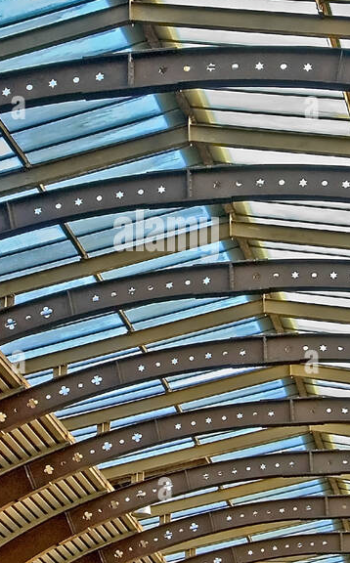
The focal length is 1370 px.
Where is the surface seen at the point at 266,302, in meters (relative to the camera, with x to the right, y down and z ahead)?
(2.39, 0.55, 35.80)

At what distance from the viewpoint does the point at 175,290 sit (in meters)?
30.8

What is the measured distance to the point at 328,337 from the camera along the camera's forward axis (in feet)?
111

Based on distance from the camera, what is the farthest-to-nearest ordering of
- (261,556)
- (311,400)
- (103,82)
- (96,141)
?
1. (261,556)
2. (311,400)
3. (96,141)
4. (103,82)

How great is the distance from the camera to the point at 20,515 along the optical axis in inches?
1604

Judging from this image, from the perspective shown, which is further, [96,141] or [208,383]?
[208,383]

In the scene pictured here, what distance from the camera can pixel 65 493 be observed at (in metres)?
41.2

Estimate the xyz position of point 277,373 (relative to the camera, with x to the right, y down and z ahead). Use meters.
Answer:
(2.95, 2.67, 39.58)

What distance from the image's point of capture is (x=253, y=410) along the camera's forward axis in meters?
36.8

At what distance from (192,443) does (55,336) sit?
8968mm

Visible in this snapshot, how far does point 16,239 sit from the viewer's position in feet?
99.4

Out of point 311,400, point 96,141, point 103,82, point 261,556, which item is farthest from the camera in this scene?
point 261,556

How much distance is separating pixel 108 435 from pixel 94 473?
14.6ft

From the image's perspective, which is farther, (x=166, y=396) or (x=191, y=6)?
(x=166, y=396)

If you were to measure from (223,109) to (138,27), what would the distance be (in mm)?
2860

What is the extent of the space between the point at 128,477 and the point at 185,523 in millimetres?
2427

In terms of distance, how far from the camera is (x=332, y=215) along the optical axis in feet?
99.5

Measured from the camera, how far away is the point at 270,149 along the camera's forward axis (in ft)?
90.1

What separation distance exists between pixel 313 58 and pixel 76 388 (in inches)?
569

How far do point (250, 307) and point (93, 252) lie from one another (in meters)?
5.81

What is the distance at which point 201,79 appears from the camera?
75.1ft

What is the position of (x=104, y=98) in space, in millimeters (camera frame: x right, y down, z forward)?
(-1221, -3158, 23586)

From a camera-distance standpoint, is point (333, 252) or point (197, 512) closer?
point (333, 252)
